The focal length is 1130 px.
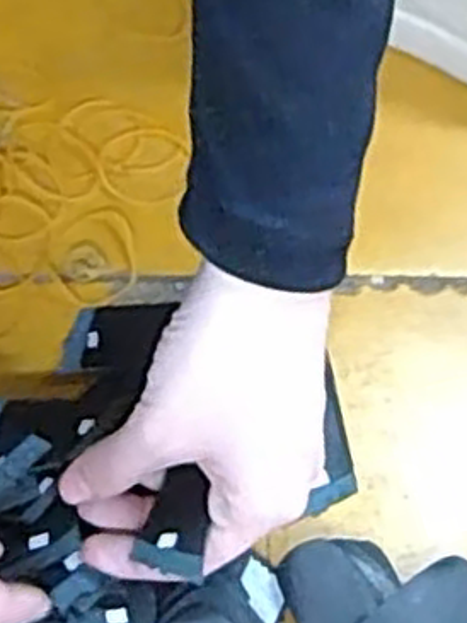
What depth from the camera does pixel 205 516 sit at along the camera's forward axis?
0.37 metres

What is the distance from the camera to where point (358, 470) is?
0.45 meters

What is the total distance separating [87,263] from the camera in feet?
1.58

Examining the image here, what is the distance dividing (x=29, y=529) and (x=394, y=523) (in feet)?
0.47

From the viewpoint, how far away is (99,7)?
0.55 meters

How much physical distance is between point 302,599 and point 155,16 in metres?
0.29

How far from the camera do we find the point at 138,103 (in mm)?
520

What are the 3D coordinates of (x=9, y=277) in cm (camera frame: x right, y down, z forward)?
(-9.5, -1.4, 47.8)

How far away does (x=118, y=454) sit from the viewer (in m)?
0.37

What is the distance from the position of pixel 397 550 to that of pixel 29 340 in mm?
174

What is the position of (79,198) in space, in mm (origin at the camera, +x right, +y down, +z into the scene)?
(-67, -49, 494)

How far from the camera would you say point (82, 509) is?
39.6 centimetres

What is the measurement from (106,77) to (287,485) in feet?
0.81

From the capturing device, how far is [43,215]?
19.29 inches

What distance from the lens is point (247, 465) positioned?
0.35 meters

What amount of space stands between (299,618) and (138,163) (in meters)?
0.21

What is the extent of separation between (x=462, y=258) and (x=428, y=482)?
0.327 ft

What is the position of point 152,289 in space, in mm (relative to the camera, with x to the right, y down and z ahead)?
(-35, -9, 484)
